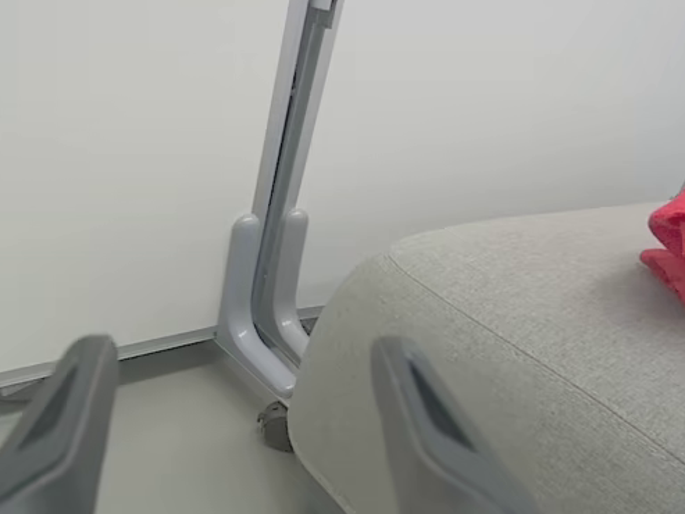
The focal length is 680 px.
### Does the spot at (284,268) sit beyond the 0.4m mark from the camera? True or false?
true

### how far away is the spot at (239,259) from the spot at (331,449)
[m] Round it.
approx 0.34m

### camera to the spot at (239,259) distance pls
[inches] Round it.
Somewhere near 35in.

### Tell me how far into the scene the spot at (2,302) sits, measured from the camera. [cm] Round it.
The camera is 69cm from the spot at (2,302).

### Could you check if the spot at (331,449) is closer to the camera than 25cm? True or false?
false

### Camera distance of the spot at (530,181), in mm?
It's about 1222mm away.

